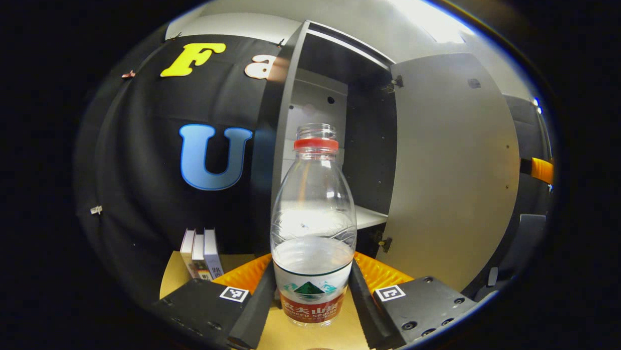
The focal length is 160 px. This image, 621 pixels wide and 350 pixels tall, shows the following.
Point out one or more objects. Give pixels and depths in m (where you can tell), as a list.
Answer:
- yellow counter (302, 338)
- bottle (313, 230): 0.090 m
- cabinet (317, 109): 0.619 m

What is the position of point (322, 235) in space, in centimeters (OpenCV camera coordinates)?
(0.7, 4.1, 9.0)

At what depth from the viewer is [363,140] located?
0.582m

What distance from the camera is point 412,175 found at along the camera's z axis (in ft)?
1.261

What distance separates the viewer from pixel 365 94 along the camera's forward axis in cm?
57.0

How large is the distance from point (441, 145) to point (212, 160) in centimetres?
77.4

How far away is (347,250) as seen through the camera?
0.095 meters

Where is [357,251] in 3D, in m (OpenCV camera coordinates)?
(0.181, 0.333, 0.541)

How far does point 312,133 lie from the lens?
4.05 inches

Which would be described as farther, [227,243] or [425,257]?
[227,243]

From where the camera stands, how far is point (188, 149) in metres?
0.507

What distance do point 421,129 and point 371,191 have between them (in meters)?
0.288

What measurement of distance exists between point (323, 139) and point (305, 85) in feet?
2.073

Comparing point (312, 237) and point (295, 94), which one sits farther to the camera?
point (295, 94)

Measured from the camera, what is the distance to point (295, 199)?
98 millimetres

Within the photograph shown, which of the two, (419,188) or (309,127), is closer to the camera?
(309,127)

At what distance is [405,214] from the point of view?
39.1 cm

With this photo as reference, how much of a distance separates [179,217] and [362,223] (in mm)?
698
